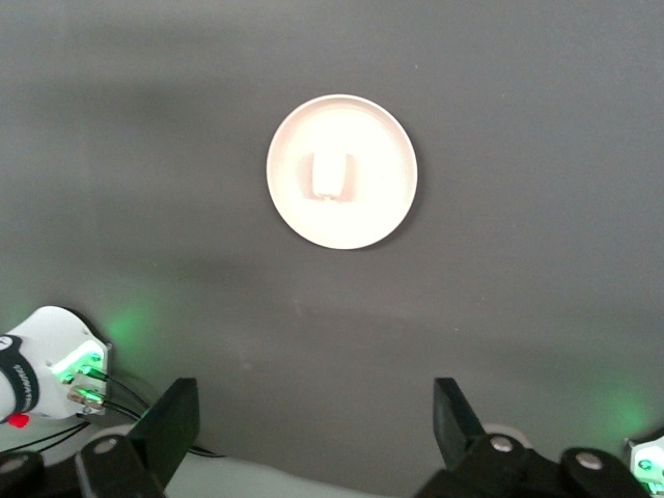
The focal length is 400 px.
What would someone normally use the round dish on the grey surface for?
It is normally used for holding or serving food.
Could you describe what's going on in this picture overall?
A round, pale dish with a small whitish item on it sits on a plain grey surface. Dark gripper fingers reach in from the bottom edge. White equipment with green lights is partly visible at the lower left and lower right.
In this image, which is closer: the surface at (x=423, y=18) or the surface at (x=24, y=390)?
The surface at (x=423, y=18).
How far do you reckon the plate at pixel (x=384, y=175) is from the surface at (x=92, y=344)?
~55.4 centimetres.
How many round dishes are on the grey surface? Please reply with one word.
One
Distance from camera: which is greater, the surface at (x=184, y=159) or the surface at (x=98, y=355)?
The surface at (x=98, y=355).
